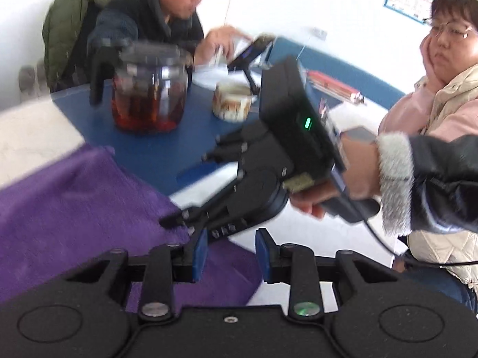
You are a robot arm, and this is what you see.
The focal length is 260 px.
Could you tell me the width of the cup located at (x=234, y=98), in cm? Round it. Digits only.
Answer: 8
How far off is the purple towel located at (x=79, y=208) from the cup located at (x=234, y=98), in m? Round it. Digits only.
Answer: 0.34
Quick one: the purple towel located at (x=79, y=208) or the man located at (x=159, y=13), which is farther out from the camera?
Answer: man
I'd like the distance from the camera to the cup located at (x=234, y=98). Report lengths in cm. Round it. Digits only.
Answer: 48
